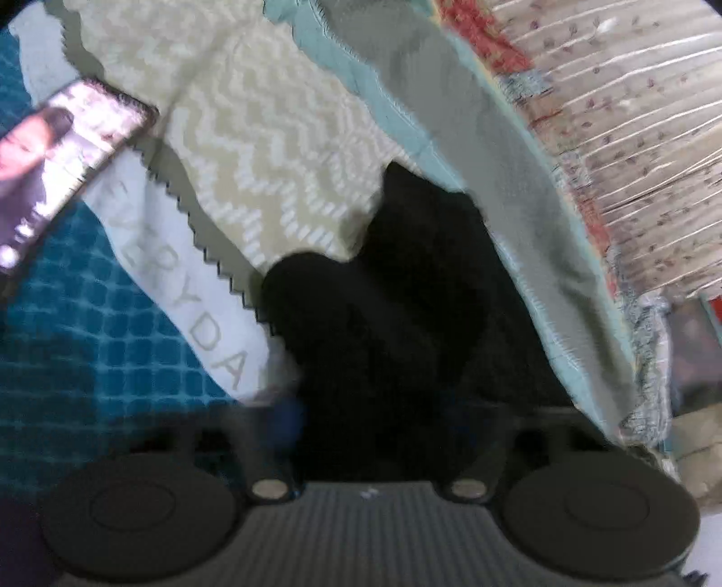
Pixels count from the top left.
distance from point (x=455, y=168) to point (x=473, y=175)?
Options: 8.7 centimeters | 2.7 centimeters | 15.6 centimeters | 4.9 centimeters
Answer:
4.9 centimeters
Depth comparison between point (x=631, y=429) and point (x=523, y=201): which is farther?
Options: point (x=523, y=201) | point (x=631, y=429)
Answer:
point (x=631, y=429)
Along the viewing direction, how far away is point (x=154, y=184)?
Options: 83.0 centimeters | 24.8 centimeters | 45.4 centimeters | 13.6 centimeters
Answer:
13.6 centimeters
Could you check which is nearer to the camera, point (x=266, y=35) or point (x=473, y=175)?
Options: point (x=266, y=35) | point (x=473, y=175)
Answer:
point (x=266, y=35)
